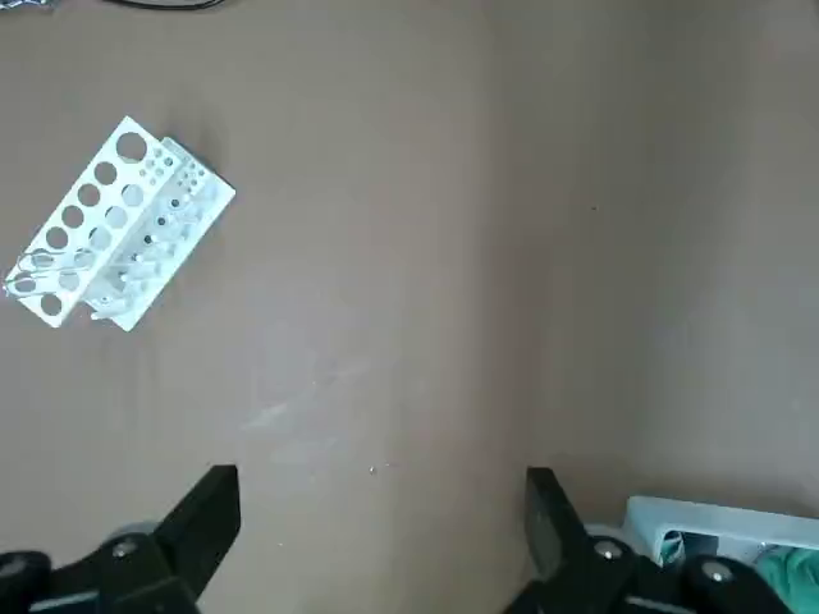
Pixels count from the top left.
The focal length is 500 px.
Looking at the picture, what's the actual width of the white perforated rack? Roughly is fine. Say it as you would aloud.
=> one hundred forty-one millimetres
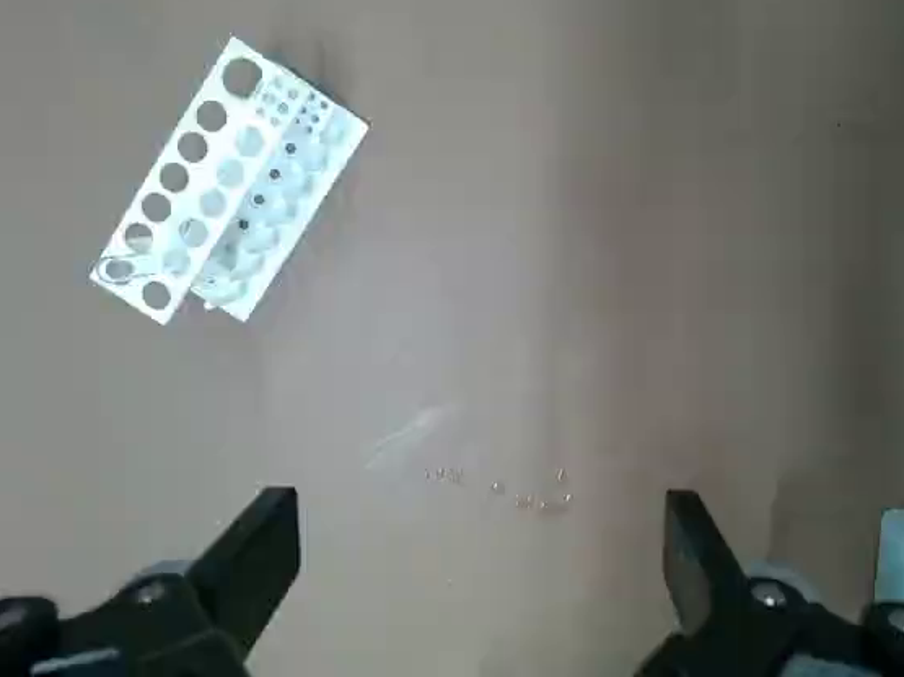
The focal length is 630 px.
Looking at the picture, what's the actual width of the perforated white rack? Roughly is fine. Say it as you would aloud.
=> one hundred thirty-eight millimetres
